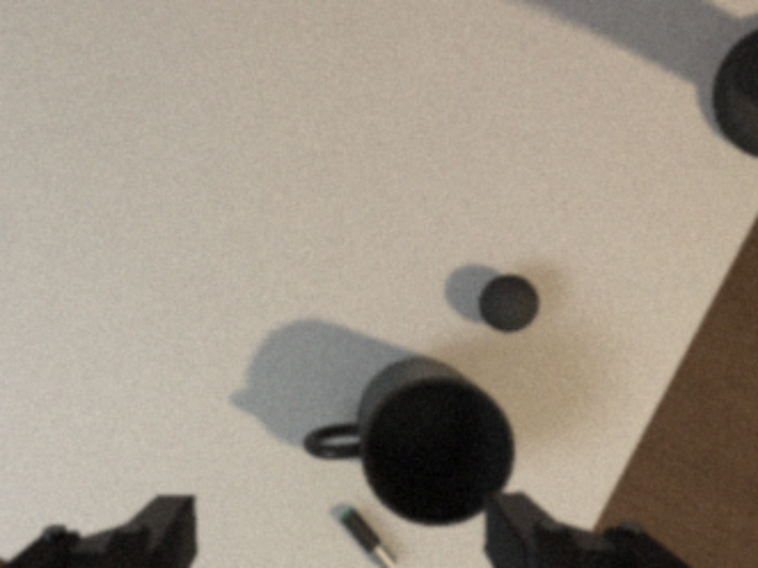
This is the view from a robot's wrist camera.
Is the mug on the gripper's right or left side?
right

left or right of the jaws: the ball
right

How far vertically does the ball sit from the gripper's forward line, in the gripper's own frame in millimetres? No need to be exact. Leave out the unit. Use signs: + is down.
-40

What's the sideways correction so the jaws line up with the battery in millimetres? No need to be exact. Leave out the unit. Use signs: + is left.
-23

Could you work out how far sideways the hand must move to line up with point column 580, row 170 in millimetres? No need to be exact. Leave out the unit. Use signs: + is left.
-168

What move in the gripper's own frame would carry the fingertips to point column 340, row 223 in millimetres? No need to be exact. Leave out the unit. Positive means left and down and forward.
(-1, -94, 304)

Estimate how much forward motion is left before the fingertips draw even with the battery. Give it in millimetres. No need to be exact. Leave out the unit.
285

